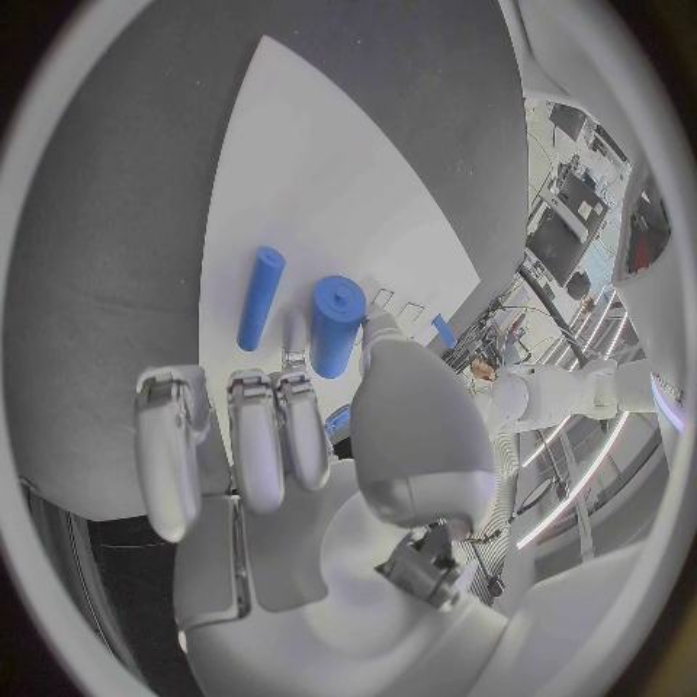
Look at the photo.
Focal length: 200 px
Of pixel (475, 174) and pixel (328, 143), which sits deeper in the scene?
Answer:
Pixel (475, 174)
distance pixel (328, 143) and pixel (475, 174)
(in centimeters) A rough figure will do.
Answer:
14 centimetres
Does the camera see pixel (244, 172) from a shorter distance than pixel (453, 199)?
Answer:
Yes
